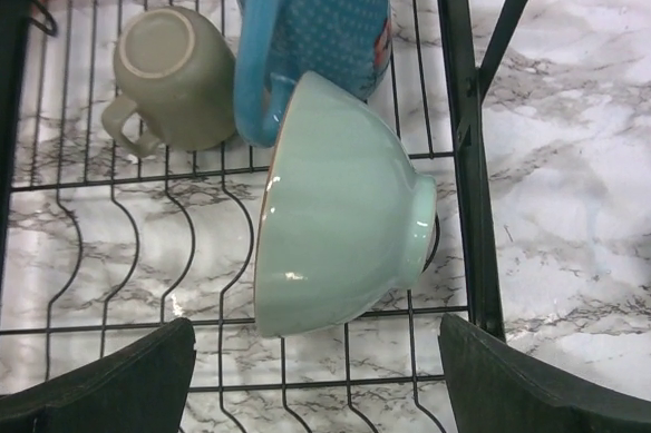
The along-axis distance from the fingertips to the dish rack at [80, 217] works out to 13.5cm.
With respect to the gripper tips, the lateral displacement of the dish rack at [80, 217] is 16.2cm left.
